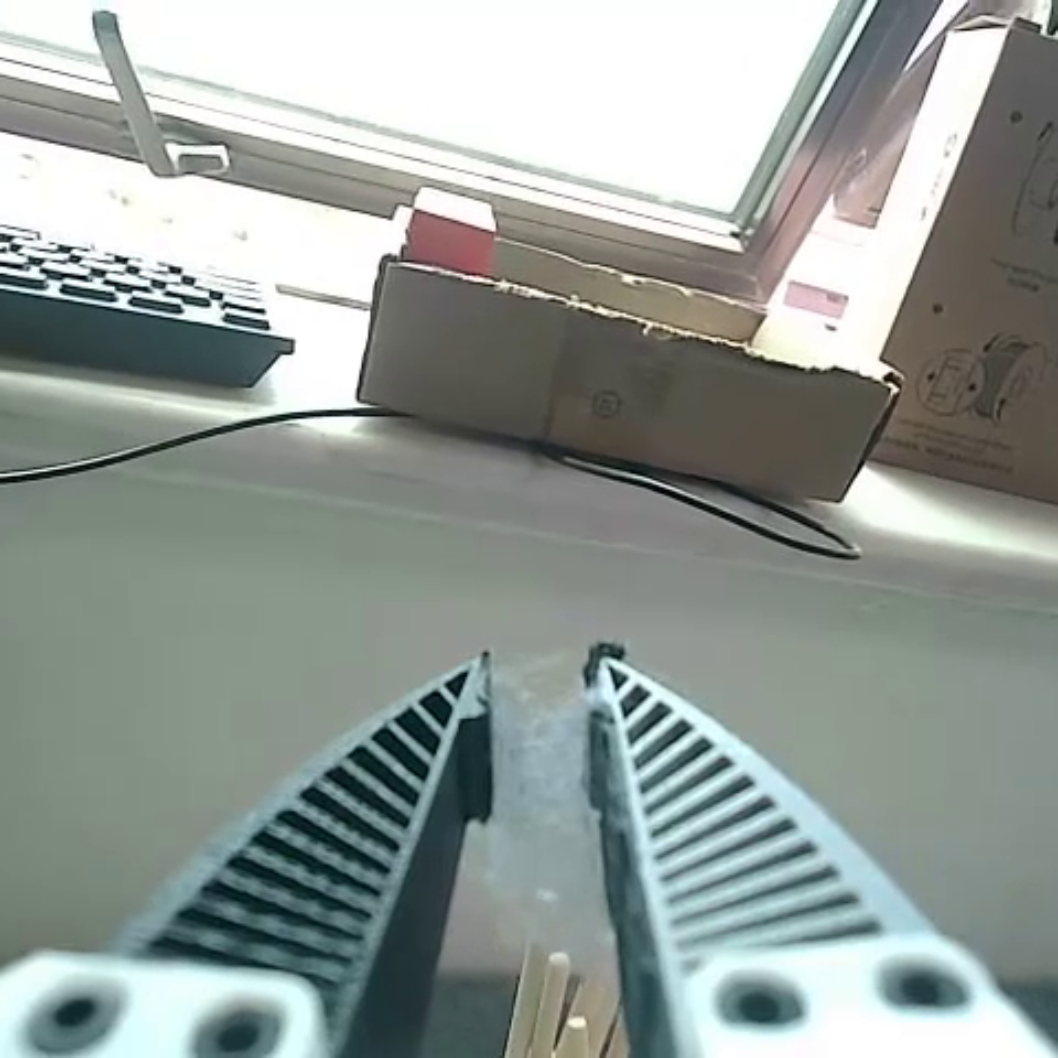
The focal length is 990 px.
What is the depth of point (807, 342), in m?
0.408
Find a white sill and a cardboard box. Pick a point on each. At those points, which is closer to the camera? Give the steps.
White sill: at (935, 538), depth ≈ 38.9 cm
Cardboard box: at (466, 351), depth ≈ 33.0 cm
Depths: 33.0 < 38.9
Closer: cardboard box
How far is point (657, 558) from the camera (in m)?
0.387
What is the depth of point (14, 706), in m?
0.372
